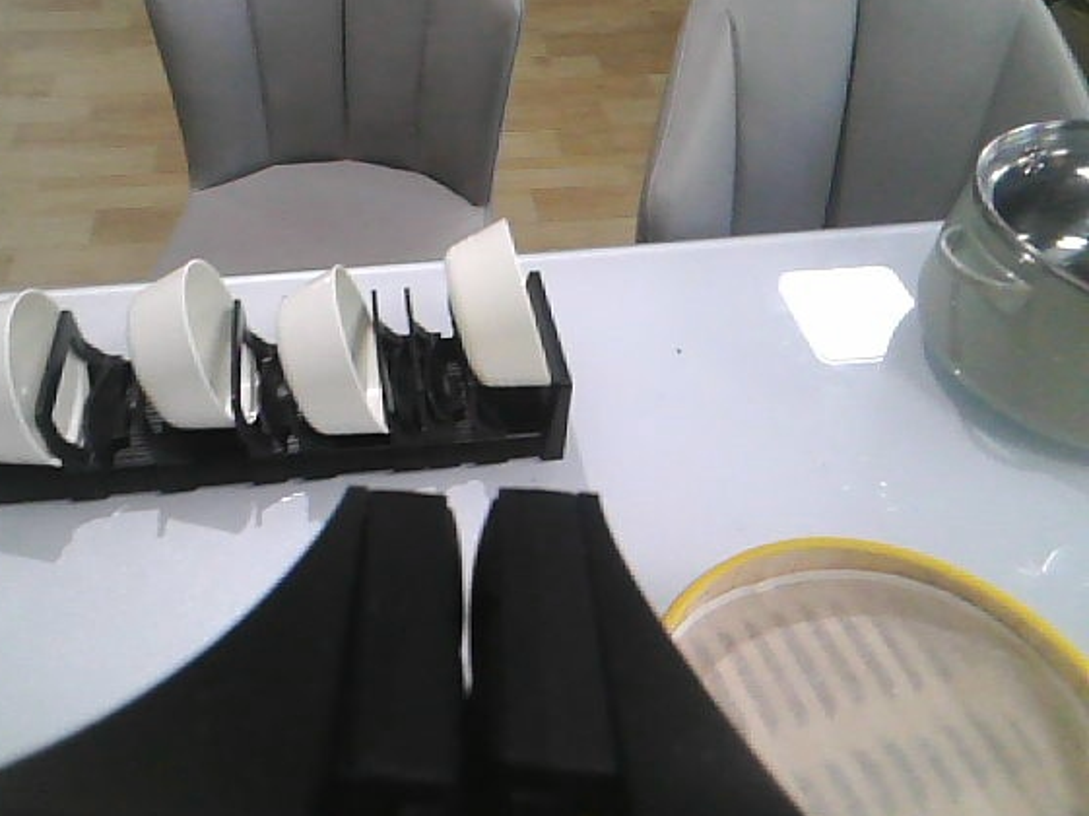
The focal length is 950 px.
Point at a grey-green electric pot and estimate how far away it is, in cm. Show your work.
Pixel: (1004, 276)
Endpoints: (1003, 135), (1003, 412)
Apparent size = 412 - 135 = 277 px
Real size ~ 20.6 cm
Depth = focal length * real size / apparent size = 950 * 20.6 / 277 = 70.6 cm
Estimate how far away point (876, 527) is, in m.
0.641
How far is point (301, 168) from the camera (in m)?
1.511
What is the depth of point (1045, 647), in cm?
44.6
